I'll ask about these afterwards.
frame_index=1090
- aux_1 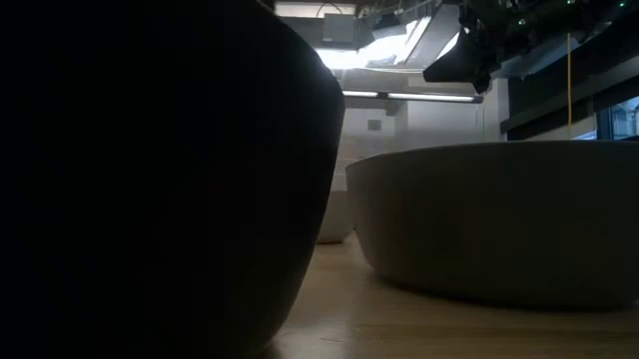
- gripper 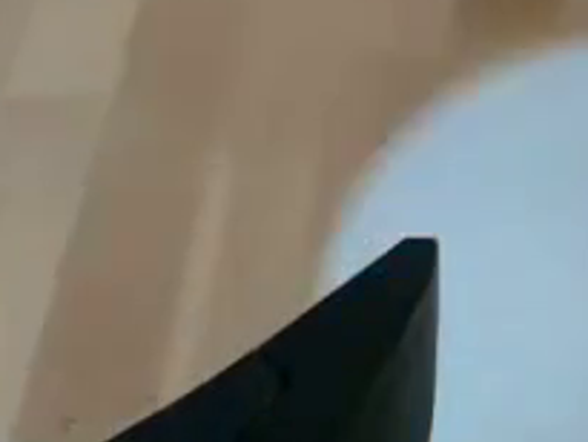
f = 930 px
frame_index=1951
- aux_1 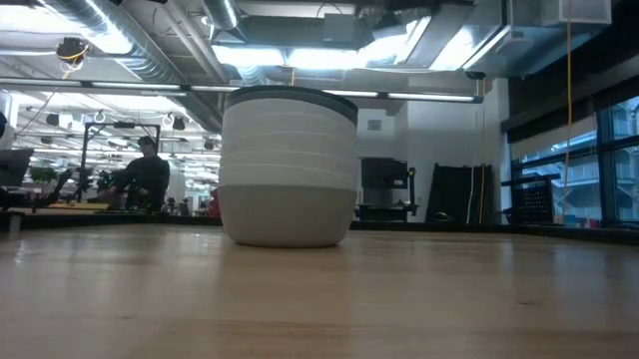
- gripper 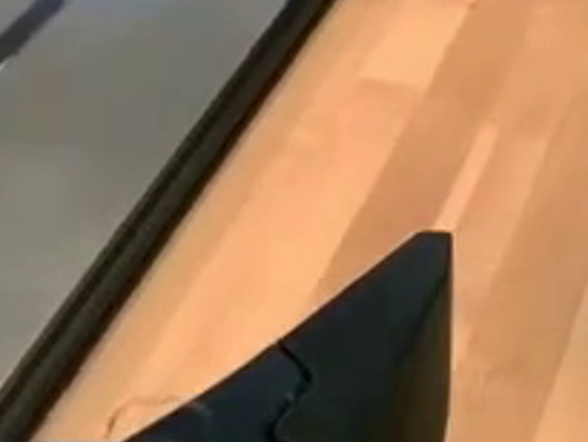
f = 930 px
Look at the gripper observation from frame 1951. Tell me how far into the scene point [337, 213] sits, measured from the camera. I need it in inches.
21.4 in
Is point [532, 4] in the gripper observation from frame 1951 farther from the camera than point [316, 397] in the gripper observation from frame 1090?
yes
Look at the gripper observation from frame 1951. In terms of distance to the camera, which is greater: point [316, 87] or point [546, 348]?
point [316, 87]
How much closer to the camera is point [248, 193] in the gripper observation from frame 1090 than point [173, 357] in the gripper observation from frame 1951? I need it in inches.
5.4 in
